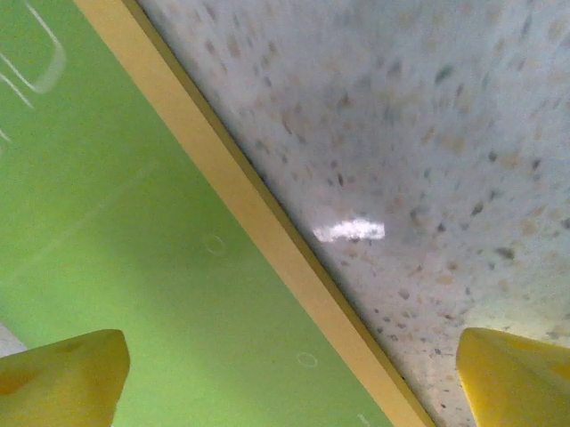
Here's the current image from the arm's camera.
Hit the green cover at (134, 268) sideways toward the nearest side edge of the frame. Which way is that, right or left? left
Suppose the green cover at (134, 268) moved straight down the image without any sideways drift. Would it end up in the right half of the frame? no
